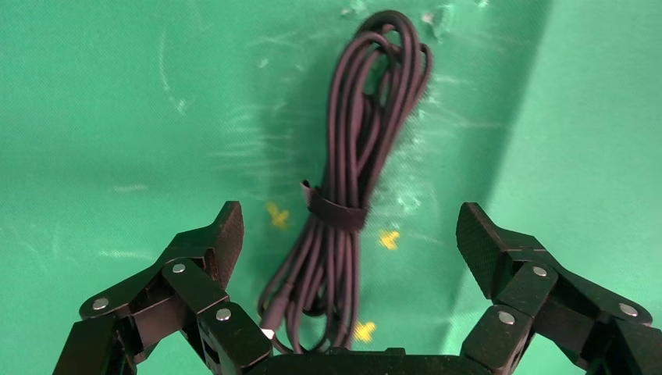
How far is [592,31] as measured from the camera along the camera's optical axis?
0.18 meters

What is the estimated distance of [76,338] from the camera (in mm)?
79

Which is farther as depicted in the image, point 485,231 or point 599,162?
point 599,162

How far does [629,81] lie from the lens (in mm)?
184

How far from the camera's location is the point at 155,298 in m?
0.10

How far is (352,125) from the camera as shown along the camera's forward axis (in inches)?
6.53

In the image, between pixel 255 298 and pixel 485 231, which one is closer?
pixel 485 231

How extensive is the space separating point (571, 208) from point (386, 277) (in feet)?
0.39

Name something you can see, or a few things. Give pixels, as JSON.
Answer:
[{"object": "cable", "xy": [354, 169]}]

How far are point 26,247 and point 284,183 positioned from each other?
162 millimetres

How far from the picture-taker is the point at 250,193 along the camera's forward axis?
7.73 inches

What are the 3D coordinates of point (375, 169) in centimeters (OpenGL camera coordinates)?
(2.2, 1.1, -17.7)

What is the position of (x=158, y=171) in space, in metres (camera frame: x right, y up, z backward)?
(-0.099, 0.012, -0.193)

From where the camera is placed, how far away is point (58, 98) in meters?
0.18

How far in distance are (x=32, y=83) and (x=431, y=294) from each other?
259mm

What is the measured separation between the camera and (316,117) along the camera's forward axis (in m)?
0.19

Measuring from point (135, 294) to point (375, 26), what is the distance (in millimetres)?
150
